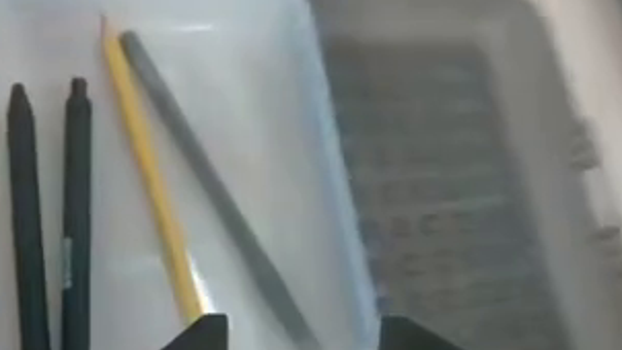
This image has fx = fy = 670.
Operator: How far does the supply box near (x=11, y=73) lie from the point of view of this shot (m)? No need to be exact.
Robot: 0.25m
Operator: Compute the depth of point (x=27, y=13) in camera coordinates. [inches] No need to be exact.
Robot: 10in
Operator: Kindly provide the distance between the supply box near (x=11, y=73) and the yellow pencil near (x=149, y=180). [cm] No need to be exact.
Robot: 7cm
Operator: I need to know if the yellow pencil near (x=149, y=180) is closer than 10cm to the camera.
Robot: no
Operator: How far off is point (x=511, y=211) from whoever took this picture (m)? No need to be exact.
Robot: 0.33m
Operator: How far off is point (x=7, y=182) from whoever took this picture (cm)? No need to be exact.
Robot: 24cm
